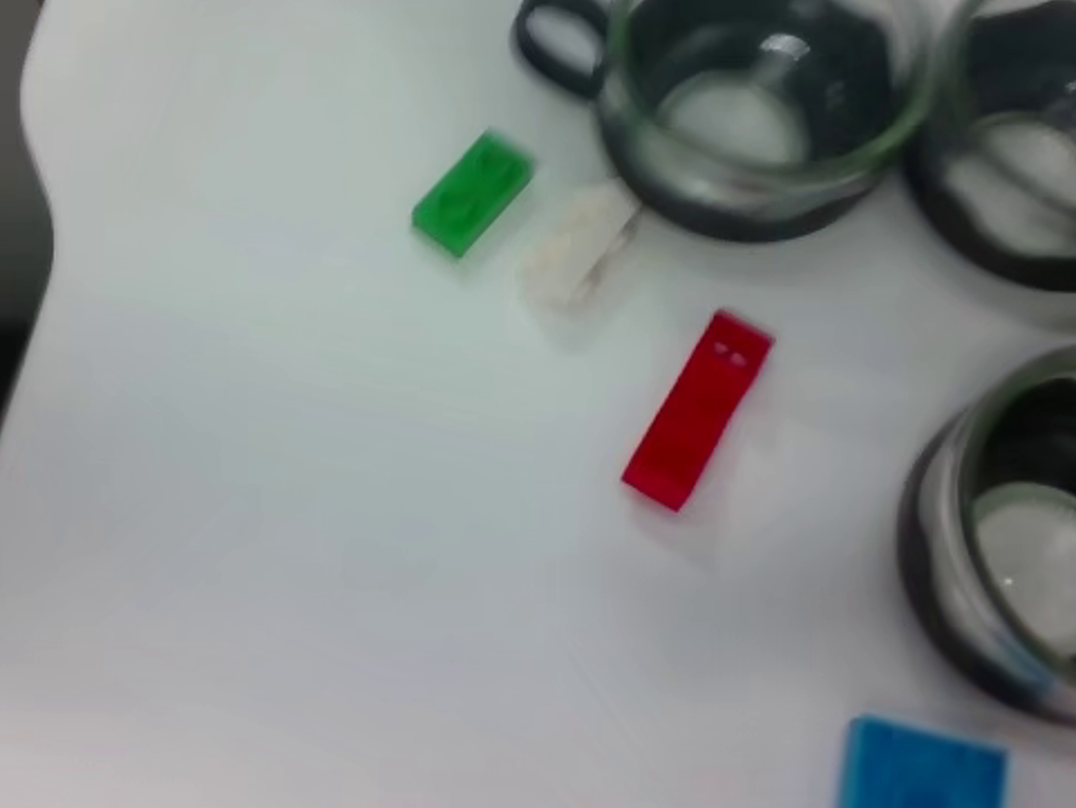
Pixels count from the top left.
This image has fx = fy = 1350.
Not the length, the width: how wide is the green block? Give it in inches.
0.7
